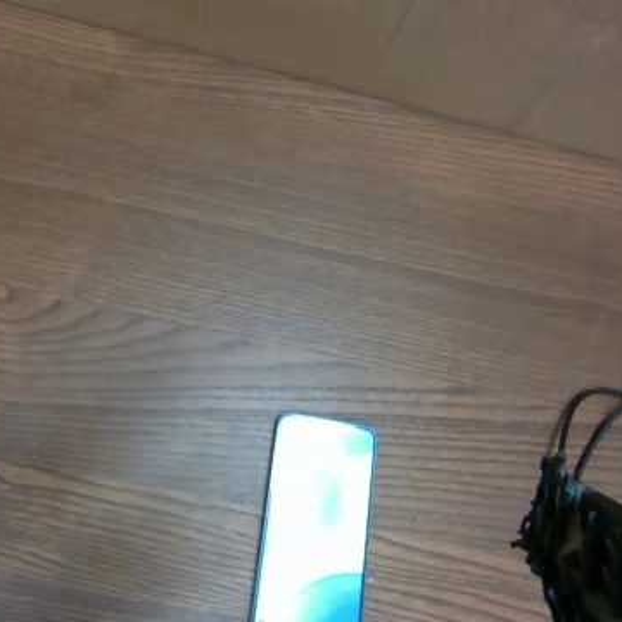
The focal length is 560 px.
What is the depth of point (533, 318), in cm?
48.0
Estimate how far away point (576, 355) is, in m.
0.47
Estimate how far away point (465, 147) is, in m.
0.52
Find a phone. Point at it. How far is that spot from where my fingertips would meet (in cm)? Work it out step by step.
Where the fingertips would meet: at (222, 510), depth ≈ 9.5 cm
Phone: at (308, 590), depth ≈ 38.4 cm
Forward = object depth - fingertip depth = 38.4 - 9.5 = 28.9 cm
Right of the fingertips ≈ 5.6 cm
Down from the fingertips ≈ 15.7 cm
Total distance = sqrt(forward^2 + right^2 + down^2) = sqrt(28.9^2 + 5.6^2 + 15.7^2) = 33.4 cm
